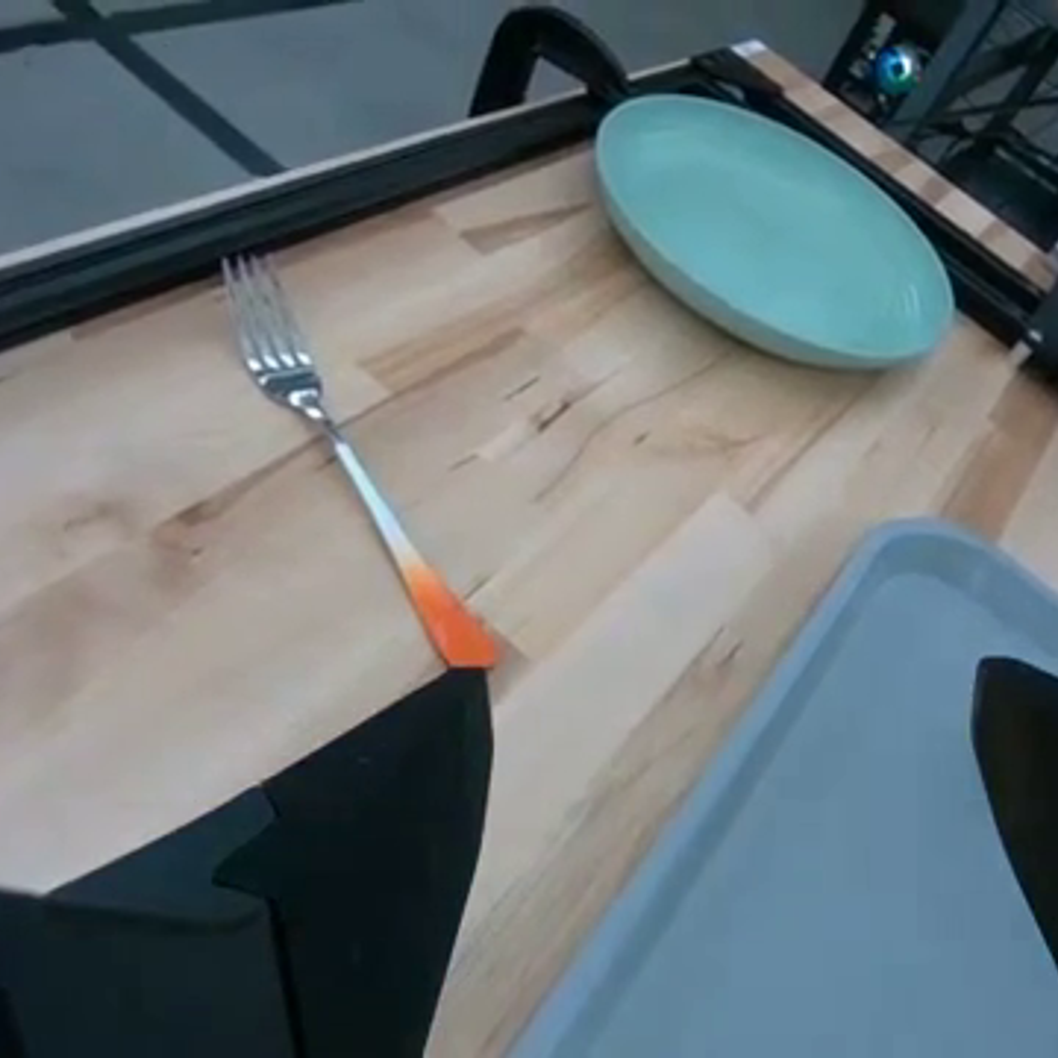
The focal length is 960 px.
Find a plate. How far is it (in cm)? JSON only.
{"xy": [762, 230], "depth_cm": 64.6}
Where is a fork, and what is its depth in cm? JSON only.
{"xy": [277, 362], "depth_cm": 40.5}
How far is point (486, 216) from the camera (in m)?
0.531
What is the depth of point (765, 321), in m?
0.525
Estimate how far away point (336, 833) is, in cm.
6.7
